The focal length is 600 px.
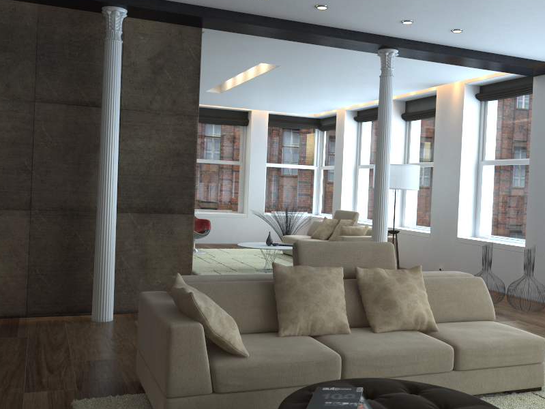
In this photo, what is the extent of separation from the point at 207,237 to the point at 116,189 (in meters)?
7.65

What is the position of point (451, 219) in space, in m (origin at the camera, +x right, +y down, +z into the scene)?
(2.75, 0.24, 9.22)

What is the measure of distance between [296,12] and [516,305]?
425 cm

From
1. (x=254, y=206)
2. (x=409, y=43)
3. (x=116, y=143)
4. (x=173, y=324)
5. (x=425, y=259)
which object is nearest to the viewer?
(x=173, y=324)

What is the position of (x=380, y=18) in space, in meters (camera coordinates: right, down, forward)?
(1.05, -1.81, 5.81)

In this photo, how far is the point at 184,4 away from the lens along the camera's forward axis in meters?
5.68

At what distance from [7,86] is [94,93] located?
2.46 feet

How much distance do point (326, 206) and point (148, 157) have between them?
27.7ft

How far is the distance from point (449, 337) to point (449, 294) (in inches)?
21.9

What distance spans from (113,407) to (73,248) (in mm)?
2658

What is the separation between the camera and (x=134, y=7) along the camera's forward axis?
5540 millimetres

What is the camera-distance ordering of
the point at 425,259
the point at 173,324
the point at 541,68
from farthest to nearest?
the point at 425,259 > the point at 541,68 > the point at 173,324

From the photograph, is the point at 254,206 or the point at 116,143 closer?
the point at 116,143

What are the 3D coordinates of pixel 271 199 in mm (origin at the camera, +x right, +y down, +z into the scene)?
(-29, -120, 14124)

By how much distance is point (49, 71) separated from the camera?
224 inches

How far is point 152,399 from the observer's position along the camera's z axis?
341 cm

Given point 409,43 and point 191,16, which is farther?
point 409,43

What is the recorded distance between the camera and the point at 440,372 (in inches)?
146

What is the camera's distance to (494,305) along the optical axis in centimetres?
720

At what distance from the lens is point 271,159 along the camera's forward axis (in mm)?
14132

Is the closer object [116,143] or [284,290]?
[284,290]

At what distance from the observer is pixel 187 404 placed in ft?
10.3

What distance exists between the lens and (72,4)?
5.56 m
